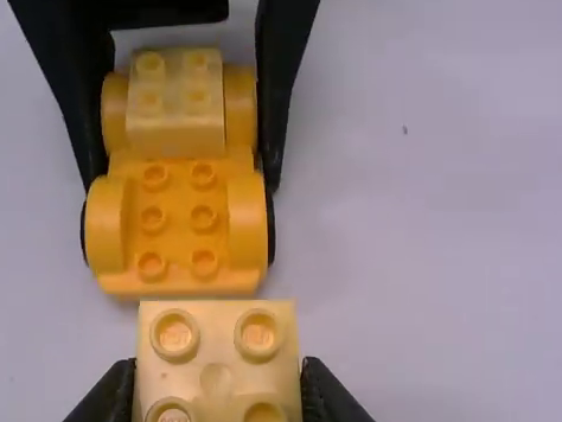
Query: How far does the hand need to go straight ahead to be even with the pale yellow block at (x=174, y=109)? A rough figure will do.
Result: Around 3 inches to go.
Query: Lateral offset direction of the pale yellow block at (x=174, y=109) relative to the TCP: left or right?
Result: From what I can see, left.
